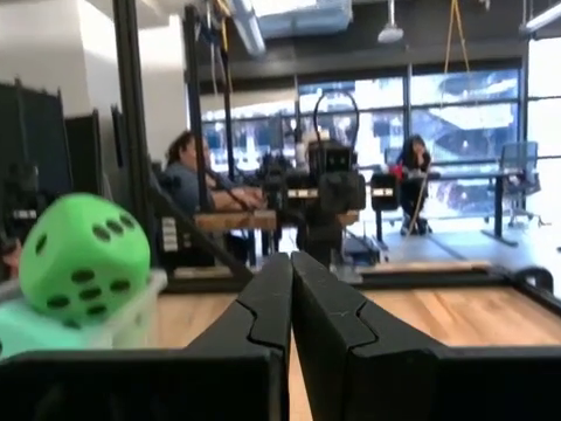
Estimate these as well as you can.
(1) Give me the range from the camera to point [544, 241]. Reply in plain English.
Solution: Looking through the camera, point [544, 241] is about 14.3 feet away.
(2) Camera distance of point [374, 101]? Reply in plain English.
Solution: Looking through the camera, point [374, 101] is about 15.7 feet away.
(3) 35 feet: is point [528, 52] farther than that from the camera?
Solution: Nope
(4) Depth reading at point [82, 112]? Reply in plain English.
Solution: From the look of it, point [82, 112] is 12.0 feet from the camera.
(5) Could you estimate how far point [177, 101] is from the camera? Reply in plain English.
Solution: The distance between the lens and point [177, 101] is 14.1 feet.
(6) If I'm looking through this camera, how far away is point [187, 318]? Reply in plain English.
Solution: Seen from the camera, point [187, 318] lies at a depth of 2.2 feet.
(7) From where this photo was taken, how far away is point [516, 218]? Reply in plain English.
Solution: Point [516, 218] appears at a camera distance of 15.6 feet.
